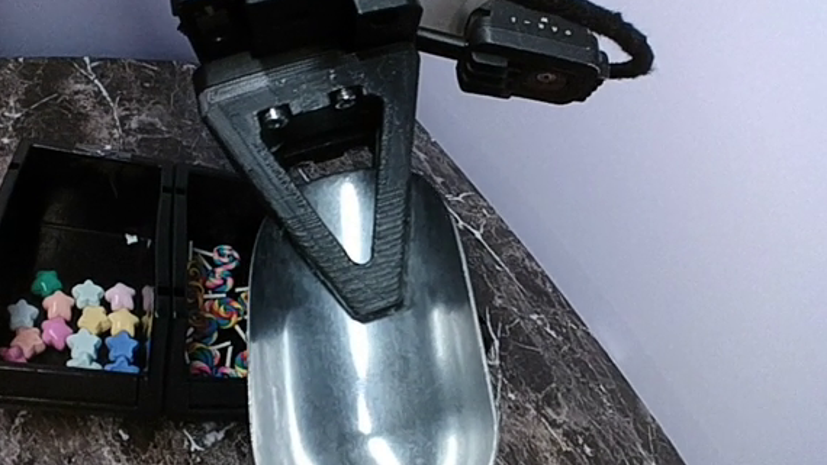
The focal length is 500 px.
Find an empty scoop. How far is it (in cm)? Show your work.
Location: (367, 371)
Edge pixels: (252, 422), (488, 382)
Size in pixels = sqrt((488 - 252)**2 + (422 - 382)**2) = 239 px
True size ~ 6.3 cm
Depth = focal length * true size / size in pixels = 500 * 6.3 / 239 = 13.2 cm
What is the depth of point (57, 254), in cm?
31.5
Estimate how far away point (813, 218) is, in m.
0.439
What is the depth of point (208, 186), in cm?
35.5
